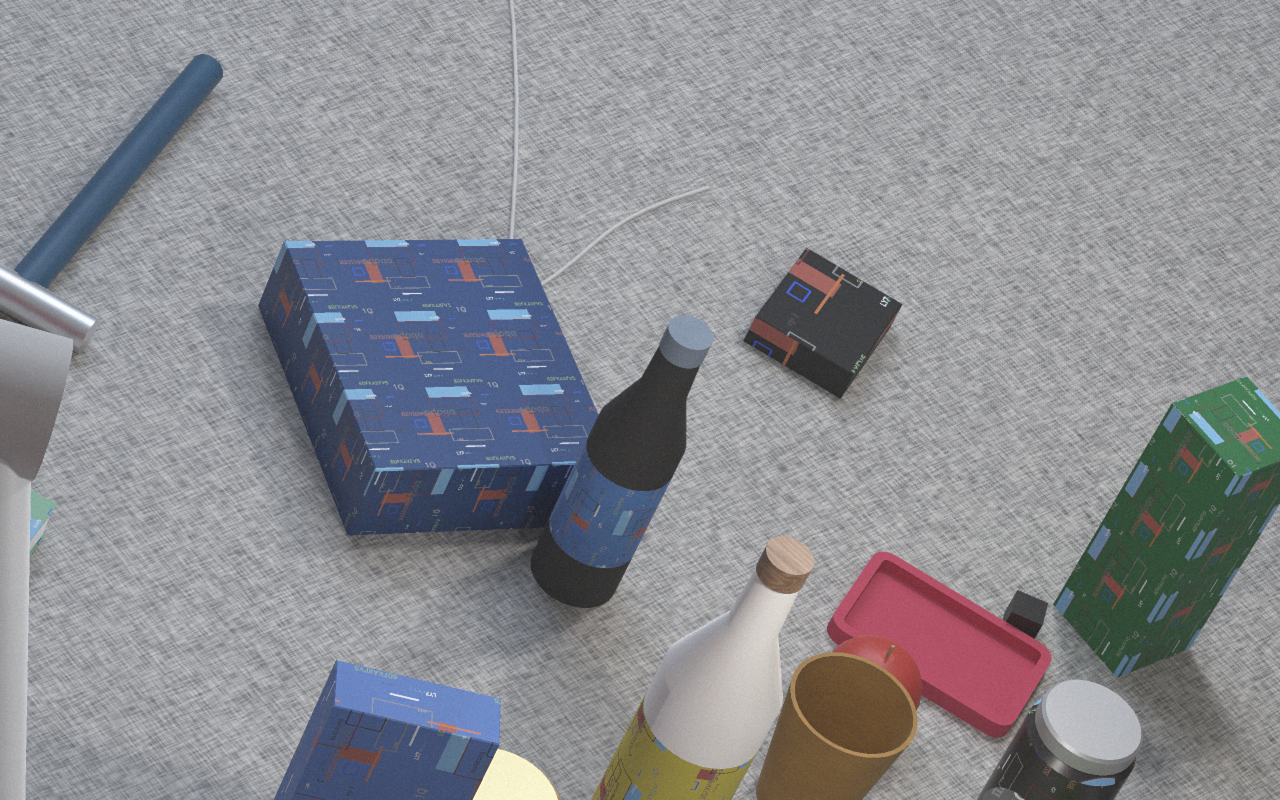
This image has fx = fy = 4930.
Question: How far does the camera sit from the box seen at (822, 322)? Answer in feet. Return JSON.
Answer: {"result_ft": 11.3}

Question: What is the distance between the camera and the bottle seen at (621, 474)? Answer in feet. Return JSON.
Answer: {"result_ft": 10.3}

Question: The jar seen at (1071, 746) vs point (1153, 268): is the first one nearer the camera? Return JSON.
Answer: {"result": true}

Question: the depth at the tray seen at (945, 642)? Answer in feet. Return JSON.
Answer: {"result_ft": 10.8}

